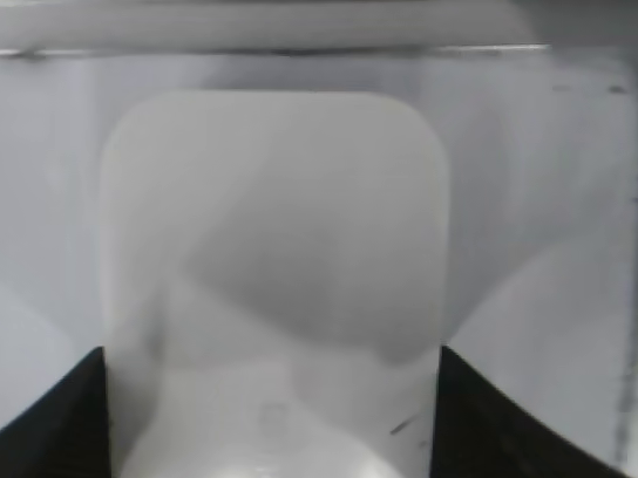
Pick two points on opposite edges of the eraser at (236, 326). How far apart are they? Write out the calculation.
Real size ≈ 5.8 cm
Edge pixels: (108, 326), (440, 326)
Size in the image = 440 - 108 = 332 px
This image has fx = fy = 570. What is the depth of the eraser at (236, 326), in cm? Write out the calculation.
Distance from the camera = focal length * real size / size in the image = 570 * 5.8 / 332 = 10.0 cm
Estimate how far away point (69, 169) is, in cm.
11.8
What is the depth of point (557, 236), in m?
0.115
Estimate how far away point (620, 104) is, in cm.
10.8
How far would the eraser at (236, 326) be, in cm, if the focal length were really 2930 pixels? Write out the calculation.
Distance from the camera = focal length * real size / size in the image = 2930 * 5.8 / 332 = 51.2 cm
